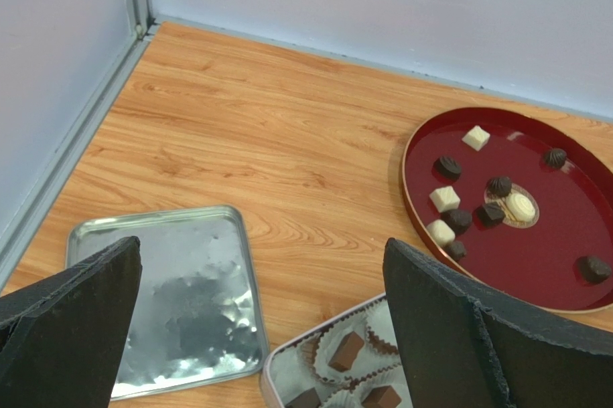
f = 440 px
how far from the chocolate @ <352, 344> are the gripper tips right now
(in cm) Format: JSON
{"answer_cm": 29.4}
